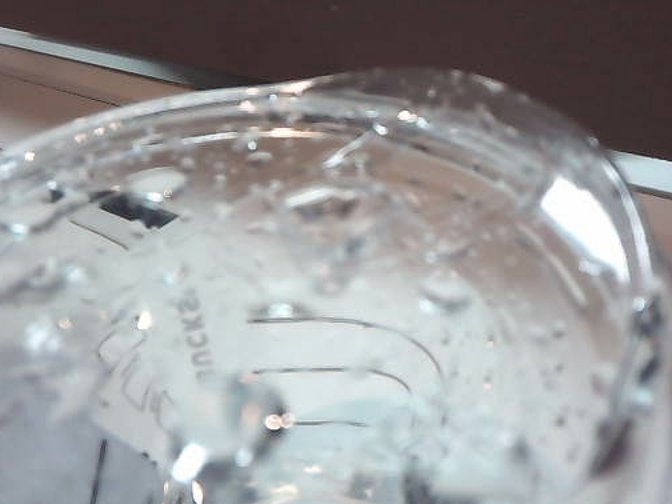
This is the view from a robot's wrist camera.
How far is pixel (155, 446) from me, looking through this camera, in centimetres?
17.6 centimetres

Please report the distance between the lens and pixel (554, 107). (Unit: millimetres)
272 millimetres

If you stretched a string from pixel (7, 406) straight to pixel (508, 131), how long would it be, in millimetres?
239 millimetres

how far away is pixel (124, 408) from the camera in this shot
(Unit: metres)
0.189 metres

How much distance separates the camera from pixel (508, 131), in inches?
11.6 inches

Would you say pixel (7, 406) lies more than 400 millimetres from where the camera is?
no

